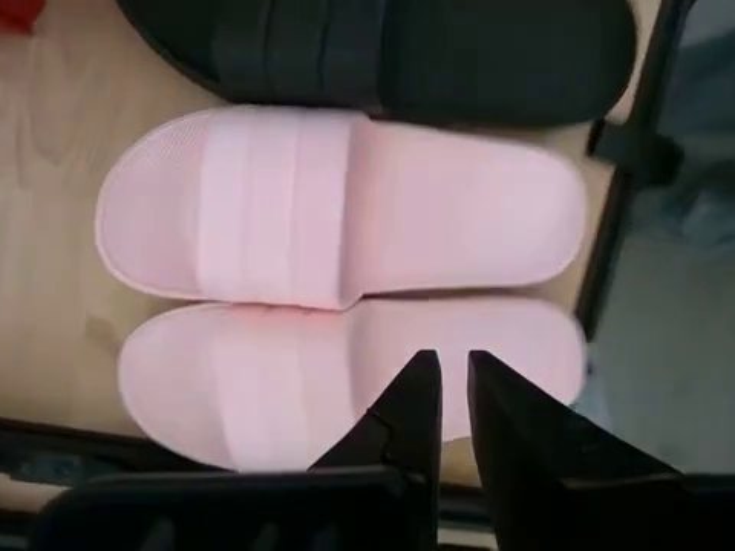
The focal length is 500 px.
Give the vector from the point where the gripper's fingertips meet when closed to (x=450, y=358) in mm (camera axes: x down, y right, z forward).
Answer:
(27, 28, 167)

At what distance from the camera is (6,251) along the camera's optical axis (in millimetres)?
263

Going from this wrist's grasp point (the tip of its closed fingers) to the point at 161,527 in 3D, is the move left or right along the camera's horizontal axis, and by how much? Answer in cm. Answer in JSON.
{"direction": "left", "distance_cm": 3.4}

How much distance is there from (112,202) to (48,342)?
0.268 ft

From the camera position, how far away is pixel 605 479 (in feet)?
0.174

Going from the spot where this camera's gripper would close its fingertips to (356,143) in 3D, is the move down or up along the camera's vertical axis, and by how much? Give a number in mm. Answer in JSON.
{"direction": "up", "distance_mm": 86}

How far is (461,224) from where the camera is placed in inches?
10.65

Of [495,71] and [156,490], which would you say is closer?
[156,490]

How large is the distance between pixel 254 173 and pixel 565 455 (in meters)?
0.214

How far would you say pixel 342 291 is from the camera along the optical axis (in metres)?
0.258

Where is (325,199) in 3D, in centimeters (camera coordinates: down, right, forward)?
(-3.7, -2.0, 24.4)

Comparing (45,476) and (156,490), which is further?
(45,476)

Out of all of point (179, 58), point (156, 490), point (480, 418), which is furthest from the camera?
point (179, 58)

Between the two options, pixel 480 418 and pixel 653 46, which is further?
pixel 653 46

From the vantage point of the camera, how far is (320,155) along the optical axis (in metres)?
0.243

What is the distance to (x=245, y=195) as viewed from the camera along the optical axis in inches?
9.71

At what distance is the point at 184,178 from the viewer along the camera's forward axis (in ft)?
0.841

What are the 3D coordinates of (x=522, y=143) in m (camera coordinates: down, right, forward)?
(-0.072, 0.085, 0.265)

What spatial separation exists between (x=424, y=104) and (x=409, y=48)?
0.028 m

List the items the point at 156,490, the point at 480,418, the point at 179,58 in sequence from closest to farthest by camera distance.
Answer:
the point at 156,490
the point at 480,418
the point at 179,58

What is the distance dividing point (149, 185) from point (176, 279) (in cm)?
4.9

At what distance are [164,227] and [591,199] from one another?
0.761 feet

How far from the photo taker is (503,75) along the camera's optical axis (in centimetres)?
24.5

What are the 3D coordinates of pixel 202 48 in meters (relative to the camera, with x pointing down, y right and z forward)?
(-0.104, -0.075, 0.234)

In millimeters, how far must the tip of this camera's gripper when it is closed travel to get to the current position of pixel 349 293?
158

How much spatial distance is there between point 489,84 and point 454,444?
20.0 cm

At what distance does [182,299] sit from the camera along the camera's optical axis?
27.0 centimetres
